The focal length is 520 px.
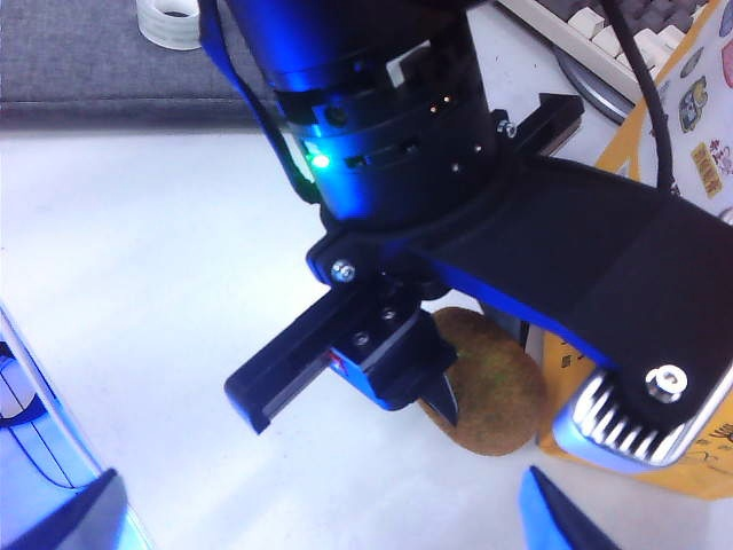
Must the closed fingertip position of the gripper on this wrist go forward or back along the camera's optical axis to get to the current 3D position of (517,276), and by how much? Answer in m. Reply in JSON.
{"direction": "forward", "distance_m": 0.024}

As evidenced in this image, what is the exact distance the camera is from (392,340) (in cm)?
14.8

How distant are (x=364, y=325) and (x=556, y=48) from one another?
0.37m

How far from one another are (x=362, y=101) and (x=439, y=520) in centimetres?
20.0

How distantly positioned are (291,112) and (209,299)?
0.17 m

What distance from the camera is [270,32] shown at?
11.2 cm

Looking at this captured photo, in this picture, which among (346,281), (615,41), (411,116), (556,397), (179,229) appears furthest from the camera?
(615,41)

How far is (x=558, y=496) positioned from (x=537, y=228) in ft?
0.20

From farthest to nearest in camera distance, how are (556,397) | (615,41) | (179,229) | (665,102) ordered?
1. (615,41)
2. (179,229)
3. (556,397)
4. (665,102)

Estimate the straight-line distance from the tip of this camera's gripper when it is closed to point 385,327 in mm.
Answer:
59

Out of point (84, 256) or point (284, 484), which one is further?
point (84, 256)

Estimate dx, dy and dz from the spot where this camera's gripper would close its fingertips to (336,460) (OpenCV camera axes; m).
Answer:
(-0.009, 0.051, 0.152)

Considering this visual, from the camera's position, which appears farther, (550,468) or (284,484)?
(550,468)

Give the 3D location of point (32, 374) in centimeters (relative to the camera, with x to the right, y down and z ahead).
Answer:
(-15.8, 4.7, 24.2)

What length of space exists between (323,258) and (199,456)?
0.14m

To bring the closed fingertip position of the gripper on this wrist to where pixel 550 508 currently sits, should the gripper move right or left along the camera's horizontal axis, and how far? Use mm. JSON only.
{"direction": "right", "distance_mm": 40}

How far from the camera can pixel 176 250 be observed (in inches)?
11.33

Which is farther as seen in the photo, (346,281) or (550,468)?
(550,468)

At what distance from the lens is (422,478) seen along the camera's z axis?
0.820 ft

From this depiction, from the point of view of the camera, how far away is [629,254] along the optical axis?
0.372 feet

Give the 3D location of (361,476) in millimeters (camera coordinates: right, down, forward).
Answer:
(-6, 95, 246)

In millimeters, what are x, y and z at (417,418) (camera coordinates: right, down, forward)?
(22, 74, 264)

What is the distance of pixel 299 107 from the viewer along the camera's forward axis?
12.4 cm

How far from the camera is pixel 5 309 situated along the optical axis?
255 millimetres

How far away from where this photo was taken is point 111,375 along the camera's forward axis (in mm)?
249

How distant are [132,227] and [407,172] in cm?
21.5

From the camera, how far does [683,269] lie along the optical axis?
0.11m
